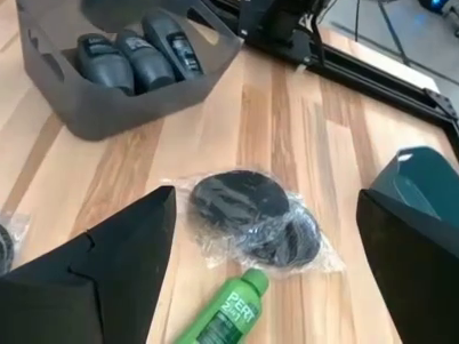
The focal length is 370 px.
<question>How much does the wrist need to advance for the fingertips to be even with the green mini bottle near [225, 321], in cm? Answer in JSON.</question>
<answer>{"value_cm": 11.2}</answer>
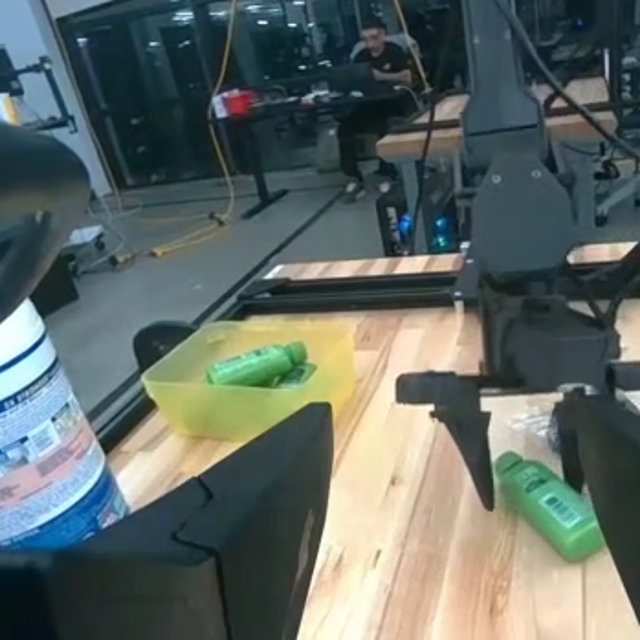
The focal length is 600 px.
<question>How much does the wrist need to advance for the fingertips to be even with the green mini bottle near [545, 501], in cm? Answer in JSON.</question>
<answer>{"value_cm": 24.5}</answer>
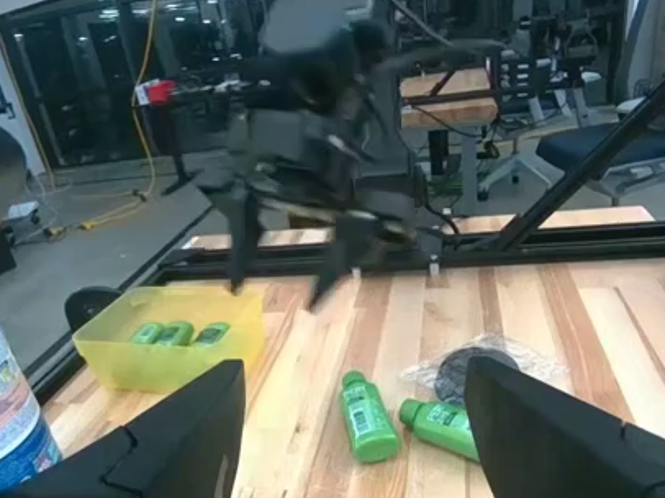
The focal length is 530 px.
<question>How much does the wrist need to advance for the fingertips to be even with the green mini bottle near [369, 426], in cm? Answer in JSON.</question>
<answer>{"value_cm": 27.5}</answer>
